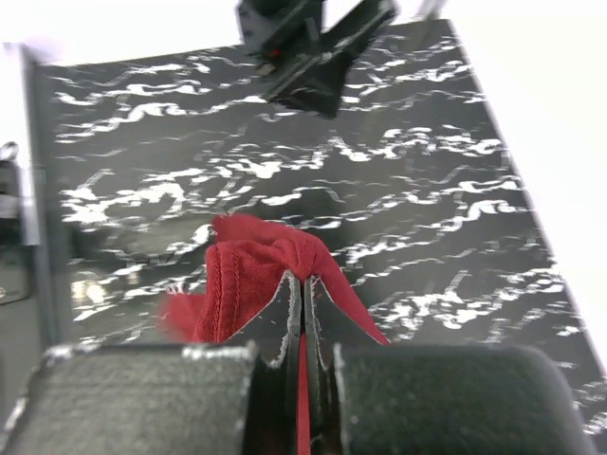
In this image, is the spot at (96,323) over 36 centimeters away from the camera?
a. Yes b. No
a
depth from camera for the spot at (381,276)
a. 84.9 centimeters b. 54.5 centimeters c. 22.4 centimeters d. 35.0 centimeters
b
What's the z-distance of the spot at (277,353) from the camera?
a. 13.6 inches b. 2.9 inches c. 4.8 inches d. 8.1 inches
b
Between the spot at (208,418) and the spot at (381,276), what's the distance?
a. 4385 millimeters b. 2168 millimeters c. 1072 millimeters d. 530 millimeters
d
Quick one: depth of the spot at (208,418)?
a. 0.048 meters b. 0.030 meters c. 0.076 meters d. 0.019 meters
b
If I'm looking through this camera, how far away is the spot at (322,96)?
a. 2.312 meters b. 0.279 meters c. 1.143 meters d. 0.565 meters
b
